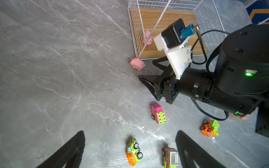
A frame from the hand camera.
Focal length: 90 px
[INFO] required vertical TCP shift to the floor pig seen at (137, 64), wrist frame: 0.5 cm up
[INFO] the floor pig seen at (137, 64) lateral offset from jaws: 2.3 cm to the right
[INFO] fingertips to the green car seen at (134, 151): 17.6 cm
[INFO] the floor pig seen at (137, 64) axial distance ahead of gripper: 21.5 cm
